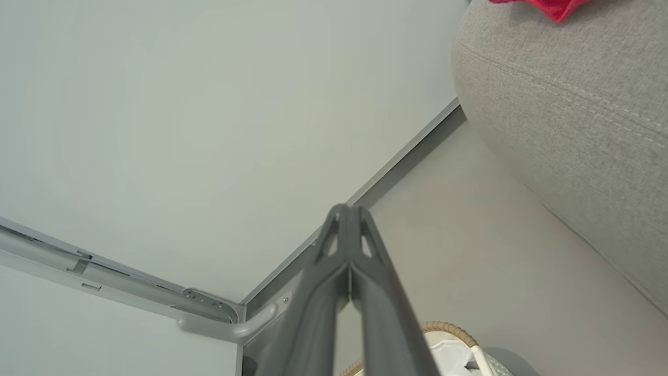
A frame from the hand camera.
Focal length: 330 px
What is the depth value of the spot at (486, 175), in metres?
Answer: 0.643
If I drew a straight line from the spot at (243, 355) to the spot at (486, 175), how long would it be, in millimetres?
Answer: 795
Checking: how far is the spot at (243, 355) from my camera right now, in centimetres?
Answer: 91.5
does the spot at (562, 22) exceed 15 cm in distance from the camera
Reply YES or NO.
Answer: YES.
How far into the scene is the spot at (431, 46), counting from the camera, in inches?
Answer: 25.0
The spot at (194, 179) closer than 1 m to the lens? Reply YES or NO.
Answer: YES.
